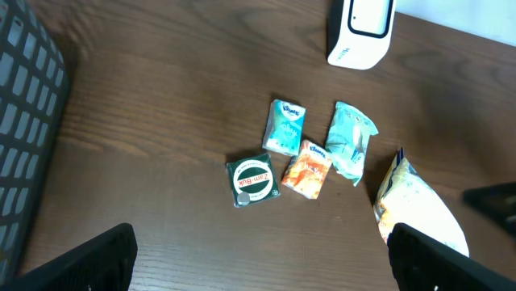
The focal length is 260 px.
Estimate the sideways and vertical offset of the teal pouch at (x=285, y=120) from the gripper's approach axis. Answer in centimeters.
right 3.6 cm / down 6.3 cm

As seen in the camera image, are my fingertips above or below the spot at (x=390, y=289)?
above

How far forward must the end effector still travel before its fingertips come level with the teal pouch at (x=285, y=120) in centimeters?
~28.7 cm

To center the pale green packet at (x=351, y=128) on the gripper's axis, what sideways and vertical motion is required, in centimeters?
right 14.1 cm / down 8.1 cm

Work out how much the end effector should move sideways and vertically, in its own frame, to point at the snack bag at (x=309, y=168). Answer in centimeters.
right 7.0 cm / down 12.3 cm

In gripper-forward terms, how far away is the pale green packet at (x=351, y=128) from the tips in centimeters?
~30.5 cm

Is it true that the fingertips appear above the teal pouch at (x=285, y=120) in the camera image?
no

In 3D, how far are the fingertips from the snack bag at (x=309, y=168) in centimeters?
~29.1 cm

